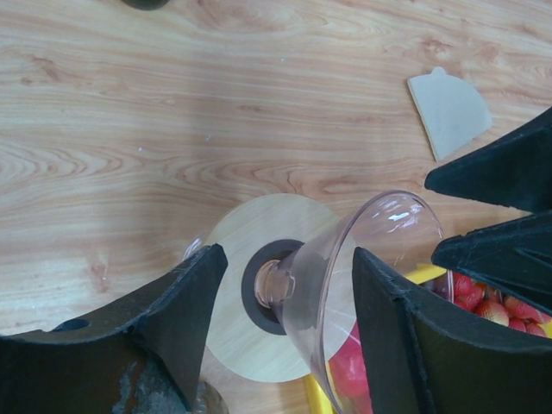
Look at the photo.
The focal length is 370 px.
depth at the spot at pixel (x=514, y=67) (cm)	57.2
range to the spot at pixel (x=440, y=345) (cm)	6.3
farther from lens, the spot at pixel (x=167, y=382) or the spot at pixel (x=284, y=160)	spot at pixel (x=284, y=160)
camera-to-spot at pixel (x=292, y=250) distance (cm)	24.0
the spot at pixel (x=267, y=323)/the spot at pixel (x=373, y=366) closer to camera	spot at pixel (x=373, y=366)
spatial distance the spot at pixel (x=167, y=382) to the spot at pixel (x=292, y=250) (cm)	15.9
